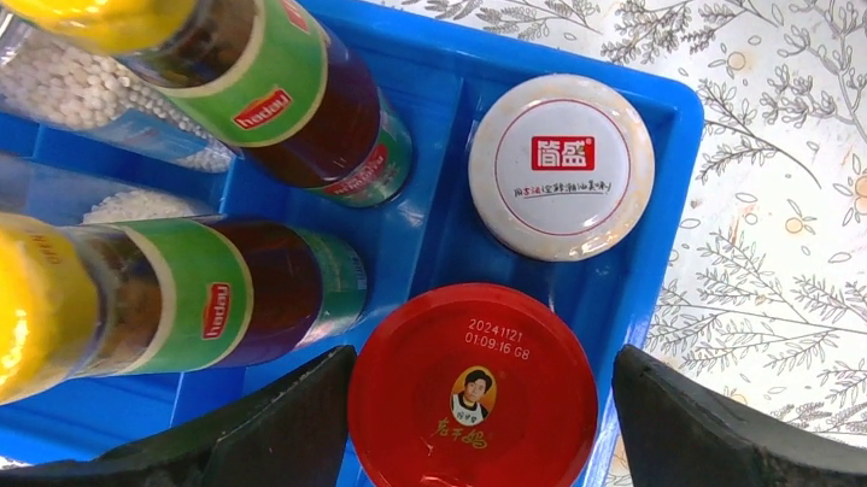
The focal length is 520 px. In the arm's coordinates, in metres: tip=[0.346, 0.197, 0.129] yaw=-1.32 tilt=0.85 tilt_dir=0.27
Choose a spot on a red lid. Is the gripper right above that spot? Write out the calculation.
Red lid: at (475, 394)
Where the gripper would land: (483, 356)
Gap right in the image ≈ -0.001 m
Gap up in the image ≈ -0.008 m
Image right, in the arm's axes = (cos(yaw), sin(yaw)) = (cos(-1.32), sin(-1.32)) = (0.248, -0.969)
Image up, in the arm's axes = (-sin(yaw), cos(yaw)) = (0.969, 0.248)
Move = gap right · image right + gap up · image up = -0.001 · (0.248, -0.969) + (-0.008) · (0.969, 0.248) = (-0.008, -0.001) m
Target = tip + move = (0.346, 0.197) + (-0.008, -0.001) = (0.338, 0.196) m
Distance to move = √((-0.008)² + (-0.001)²) = 0.008 m
Lined up (within 0.02 m)? 0.008 < 0.02, so yes
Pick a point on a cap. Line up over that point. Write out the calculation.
Cap: at (31, 287)
Where the gripper would land: (483, 356)
Gap right in the image ≈ -0.068 m
Gap up in the image ≈ 0.021 m
Image right, in the arm's axes = (cos(yaw), sin(yaw)) = (cos(-1.32), sin(-1.32)) = (0.248, -0.969)
Image up, in the arm's axes = (-sin(yaw), cos(yaw)) = (0.969, 0.248)
Move = gap right · image right + gap up · image up = -0.068 · (0.248, -0.969) + 0.021 · (0.969, 0.248) = (0.003, 0.071) m
Target = tip + move = (0.346, 0.197) + (0.003, 0.071) = (0.349, 0.268) m
Distance to move = √(0.003² + 0.071²) = 0.071 m
Lined up before the move (within 0.02 m)? 0.071 ≥ 0.02, so no
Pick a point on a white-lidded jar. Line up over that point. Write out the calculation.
White-lidded jar: at (561, 171)
Where the gripper would land: (483, 356)
Gap right in the image ≈ 0.026 m
Gap up in the image ≈ 0.056 m
Image right, in the arm's axes = (cos(yaw), sin(yaw)) = (cos(-1.32), sin(-1.32)) = (0.248, -0.969)
Image up, in the arm's axes = (-sin(yaw), cos(yaw)) = (0.969, 0.248)
Move = gap right · image right + gap up · image up = 0.026 · (0.248, -0.969) + 0.056 · (0.969, 0.248) = (0.061, -0.011) m
Target = tip + move = (0.346, 0.197) + (0.061, -0.011) = (0.407, 0.186) m
Distance to move = √(0.061² + (-0.011)²) = 0.062 m
Lined up before the move (within 0.02 m)? 0.062 ≥ 0.02, so no
